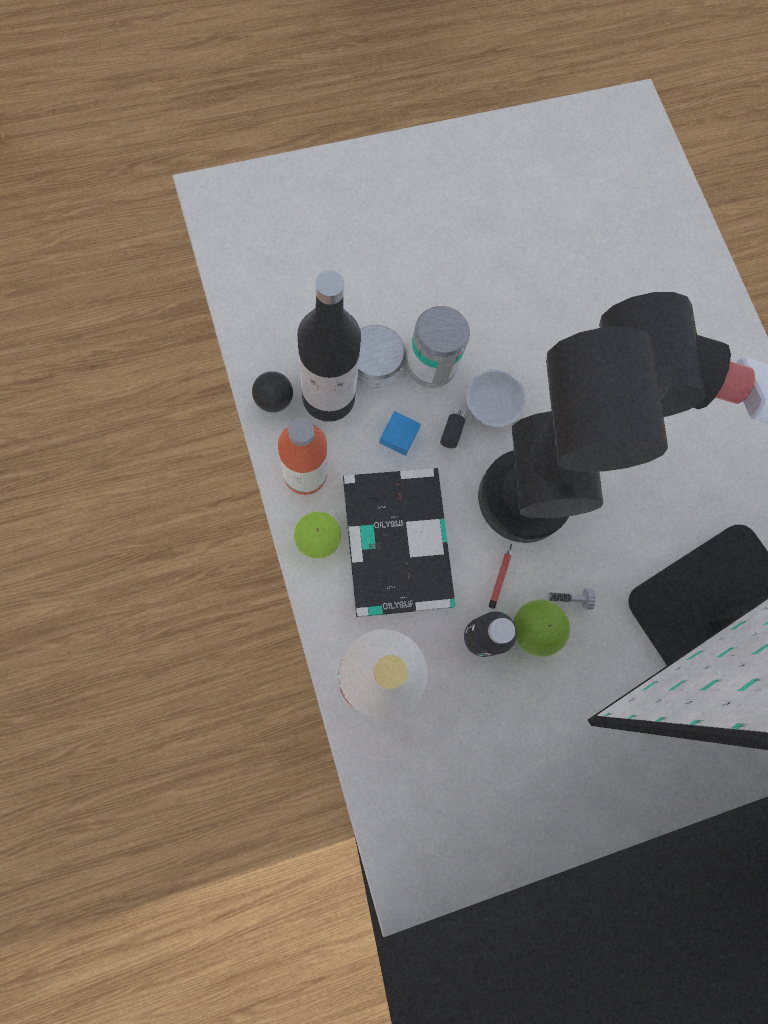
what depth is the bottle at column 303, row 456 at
Roughly 34.3 inches.

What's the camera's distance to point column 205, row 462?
Roughly 69.8 inches.

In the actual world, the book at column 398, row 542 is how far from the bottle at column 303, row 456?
Roughly 7.7 inches.

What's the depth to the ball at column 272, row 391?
Roughly 38.6 inches.

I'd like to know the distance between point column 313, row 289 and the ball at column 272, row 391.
Roughly 8.0 inches.

